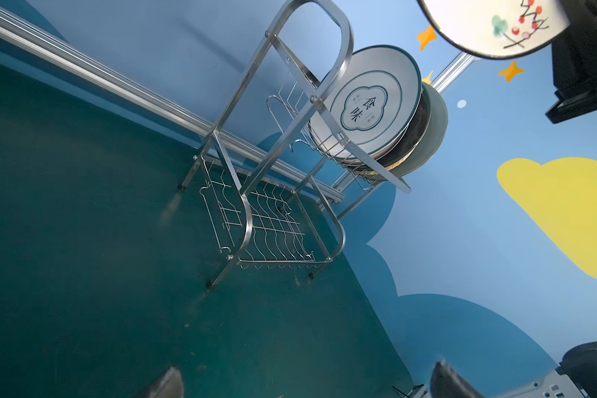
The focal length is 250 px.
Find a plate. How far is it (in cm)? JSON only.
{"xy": [498, 25], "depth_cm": 17.6}
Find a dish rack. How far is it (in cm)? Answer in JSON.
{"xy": [273, 240], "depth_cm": 63.6}
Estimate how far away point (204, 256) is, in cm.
45.7
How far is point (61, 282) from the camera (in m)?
0.292
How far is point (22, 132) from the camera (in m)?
0.359
